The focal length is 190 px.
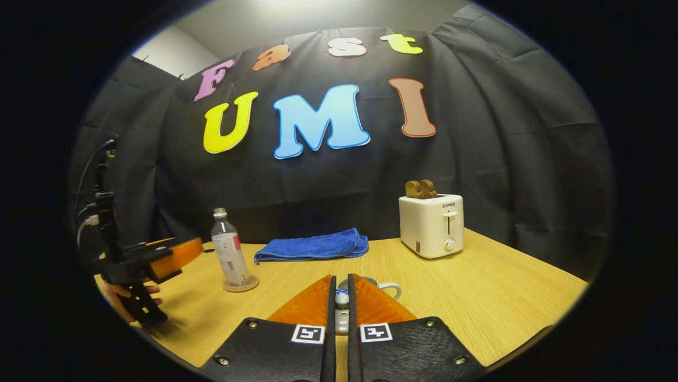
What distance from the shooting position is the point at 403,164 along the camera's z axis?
631 mm

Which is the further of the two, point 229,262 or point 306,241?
point 306,241

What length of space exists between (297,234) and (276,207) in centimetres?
13.9

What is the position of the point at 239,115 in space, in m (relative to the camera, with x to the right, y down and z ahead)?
(-0.439, -0.382, 0.664)

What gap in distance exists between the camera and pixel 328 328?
0.213ft

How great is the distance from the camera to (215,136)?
659 mm

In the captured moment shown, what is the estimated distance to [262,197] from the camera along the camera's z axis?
0.664 meters

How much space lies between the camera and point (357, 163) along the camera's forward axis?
639 millimetres

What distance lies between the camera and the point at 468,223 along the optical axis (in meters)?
0.584

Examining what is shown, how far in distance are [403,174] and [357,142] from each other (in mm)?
211

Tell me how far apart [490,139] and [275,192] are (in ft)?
2.870

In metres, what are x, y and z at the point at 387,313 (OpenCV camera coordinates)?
(0.027, 0.076, 0.077)

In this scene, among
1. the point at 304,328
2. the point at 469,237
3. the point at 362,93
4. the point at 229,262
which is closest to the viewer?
the point at 304,328

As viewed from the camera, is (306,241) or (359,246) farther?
(306,241)

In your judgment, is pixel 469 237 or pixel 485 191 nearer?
pixel 469 237

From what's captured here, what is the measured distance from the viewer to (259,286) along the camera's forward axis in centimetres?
33.6

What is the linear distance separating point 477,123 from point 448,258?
23.98 inches

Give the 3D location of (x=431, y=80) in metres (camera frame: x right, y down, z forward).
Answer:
(0.424, -0.587, 0.622)

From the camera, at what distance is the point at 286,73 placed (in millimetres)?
686

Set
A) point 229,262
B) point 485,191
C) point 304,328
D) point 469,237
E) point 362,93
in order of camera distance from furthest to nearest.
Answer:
1. point 362,93
2. point 485,191
3. point 469,237
4. point 229,262
5. point 304,328

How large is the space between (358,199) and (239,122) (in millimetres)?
625

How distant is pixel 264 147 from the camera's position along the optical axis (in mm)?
664

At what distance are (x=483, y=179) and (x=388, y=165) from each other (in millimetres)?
387
